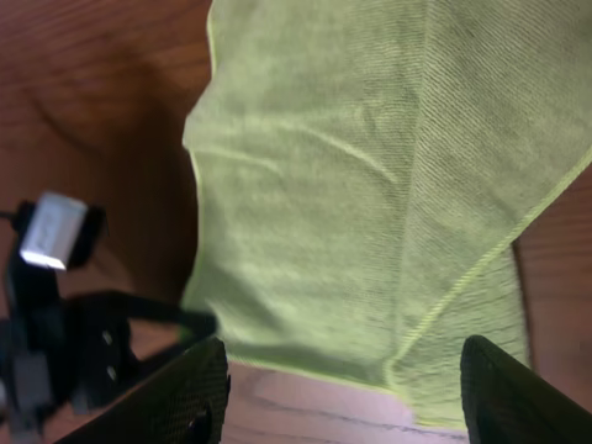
**Question:** How big is the gap between the gripper tips and the green cloth located at (401,119)?
**Answer:** 16.3cm

